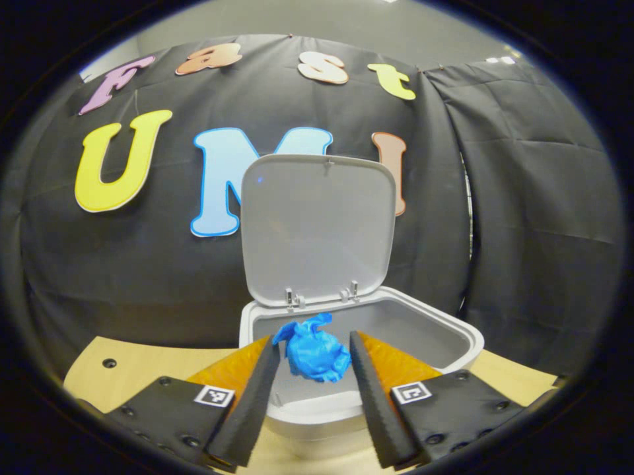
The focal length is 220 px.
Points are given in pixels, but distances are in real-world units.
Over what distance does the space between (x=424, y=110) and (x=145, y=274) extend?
125.1 centimetres

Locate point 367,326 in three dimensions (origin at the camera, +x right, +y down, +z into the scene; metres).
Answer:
(0.087, 0.172, 0.325)

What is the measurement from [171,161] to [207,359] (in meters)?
0.641

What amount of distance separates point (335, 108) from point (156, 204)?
2.177 ft

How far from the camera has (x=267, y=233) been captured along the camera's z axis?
0.266m

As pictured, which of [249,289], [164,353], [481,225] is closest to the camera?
[249,289]

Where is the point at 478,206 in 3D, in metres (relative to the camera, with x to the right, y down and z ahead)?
(0.648, -0.144, 0.658)

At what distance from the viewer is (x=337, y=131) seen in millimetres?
616

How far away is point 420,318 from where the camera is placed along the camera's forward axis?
235mm

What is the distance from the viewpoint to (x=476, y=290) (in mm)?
643

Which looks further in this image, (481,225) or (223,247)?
(481,225)

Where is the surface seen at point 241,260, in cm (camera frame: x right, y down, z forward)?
(-20.1, 6.8, 53.3)

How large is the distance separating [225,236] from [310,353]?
0.479 m

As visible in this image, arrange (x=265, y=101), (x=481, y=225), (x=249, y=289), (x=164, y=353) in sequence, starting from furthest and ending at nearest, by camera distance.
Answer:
1. (x=481, y=225)
2. (x=265, y=101)
3. (x=164, y=353)
4. (x=249, y=289)

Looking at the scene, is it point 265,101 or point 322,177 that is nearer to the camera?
point 322,177

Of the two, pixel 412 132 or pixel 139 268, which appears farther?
pixel 412 132

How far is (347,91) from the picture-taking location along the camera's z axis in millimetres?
616

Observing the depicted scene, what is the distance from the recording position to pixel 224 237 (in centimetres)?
51.5

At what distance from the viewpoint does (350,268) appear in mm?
312

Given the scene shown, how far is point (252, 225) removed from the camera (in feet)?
0.846

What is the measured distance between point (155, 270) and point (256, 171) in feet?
1.512

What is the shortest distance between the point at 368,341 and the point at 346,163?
256 millimetres

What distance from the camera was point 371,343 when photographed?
0.110 meters
